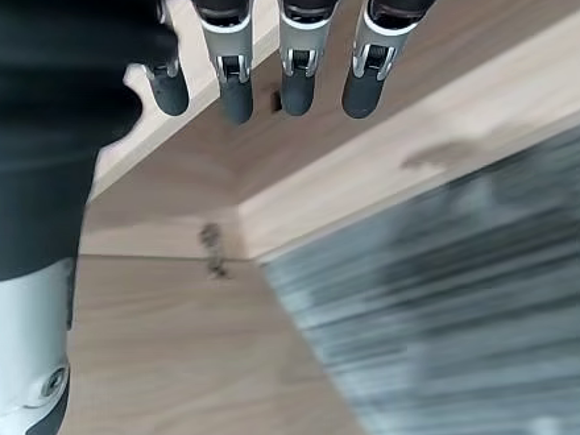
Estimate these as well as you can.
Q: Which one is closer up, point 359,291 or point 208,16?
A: Point 208,16, it seems.
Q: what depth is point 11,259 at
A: Depth: 5.5 cm.
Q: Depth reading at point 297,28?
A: Close to 13.1 cm.
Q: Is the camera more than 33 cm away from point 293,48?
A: no
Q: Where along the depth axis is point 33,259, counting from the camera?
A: About 5.9 cm from the camera.
